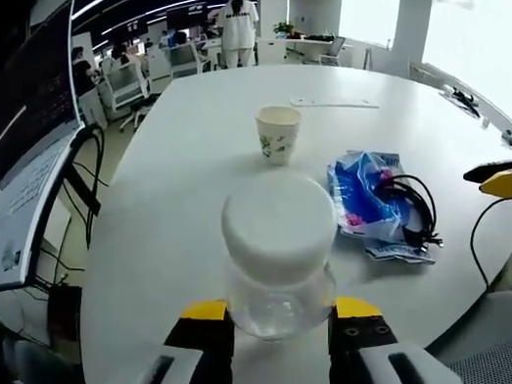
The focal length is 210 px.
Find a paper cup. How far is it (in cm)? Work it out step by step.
Pixel: (278, 144)
Opposite edges: (258, 136), (296, 136)
Size in the image = 296 - 258 = 38 px
Physical size ~ 5.6 cm
Distance = focal length * physical size / size in the image = 210 * 5.6 / 38 = 30.9 cm
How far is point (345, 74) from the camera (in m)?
0.81
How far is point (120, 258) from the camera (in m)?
0.22
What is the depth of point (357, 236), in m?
0.23
